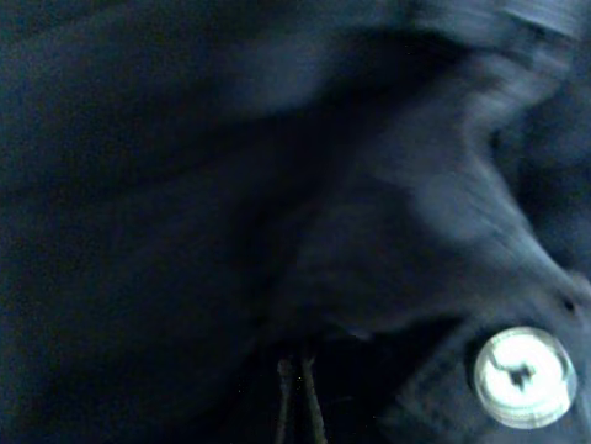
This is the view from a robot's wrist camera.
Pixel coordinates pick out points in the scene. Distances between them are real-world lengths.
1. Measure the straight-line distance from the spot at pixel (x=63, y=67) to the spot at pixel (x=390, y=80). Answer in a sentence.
I'd say 10.1 cm.
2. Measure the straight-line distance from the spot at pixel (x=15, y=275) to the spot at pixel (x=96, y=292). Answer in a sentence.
I'd say 2.9 cm.
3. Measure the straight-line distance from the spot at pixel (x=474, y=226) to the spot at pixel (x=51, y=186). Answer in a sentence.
I'd say 12.9 cm.
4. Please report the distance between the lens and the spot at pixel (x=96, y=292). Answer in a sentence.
The camera is 12.5 cm from the spot at pixel (x=96, y=292).
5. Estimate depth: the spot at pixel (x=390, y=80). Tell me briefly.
11.5 cm.
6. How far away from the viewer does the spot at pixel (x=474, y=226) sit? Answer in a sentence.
That's 11.2 cm.
